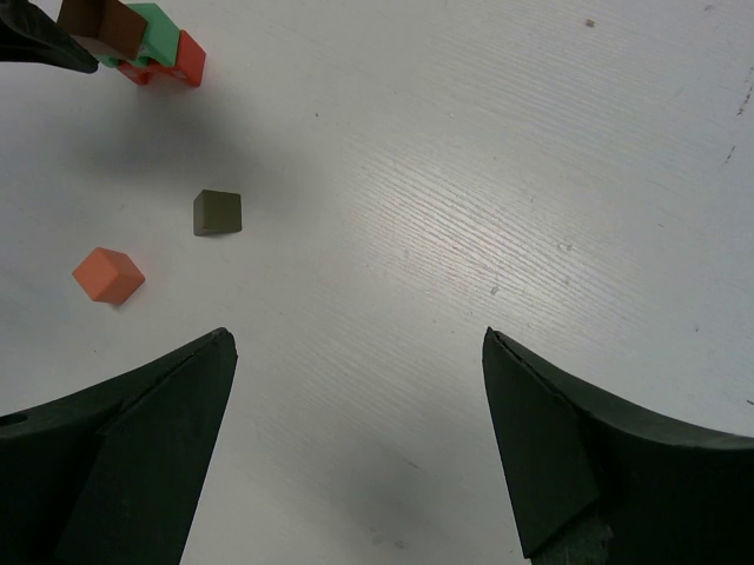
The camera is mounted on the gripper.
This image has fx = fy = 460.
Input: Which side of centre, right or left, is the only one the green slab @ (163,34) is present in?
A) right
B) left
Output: B
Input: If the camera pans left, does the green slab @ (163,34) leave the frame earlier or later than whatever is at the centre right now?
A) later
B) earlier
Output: A
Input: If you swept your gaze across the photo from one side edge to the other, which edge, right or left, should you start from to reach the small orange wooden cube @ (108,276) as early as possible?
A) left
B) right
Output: A
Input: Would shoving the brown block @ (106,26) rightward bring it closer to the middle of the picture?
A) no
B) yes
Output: B
